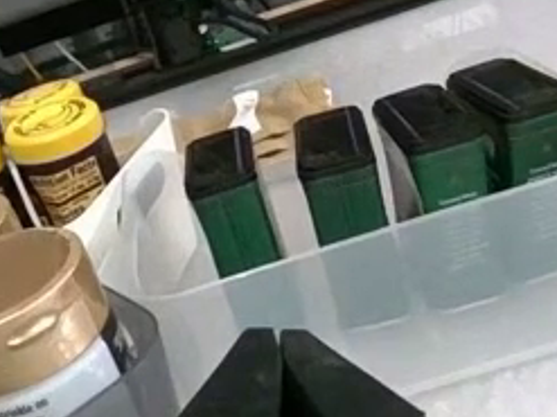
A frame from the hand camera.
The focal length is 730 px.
point [411, 120] z distance from camera	0.31 m
point [39, 348] z distance from camera	0.20 m
point [12, 23] z distance from camera	1.07 m
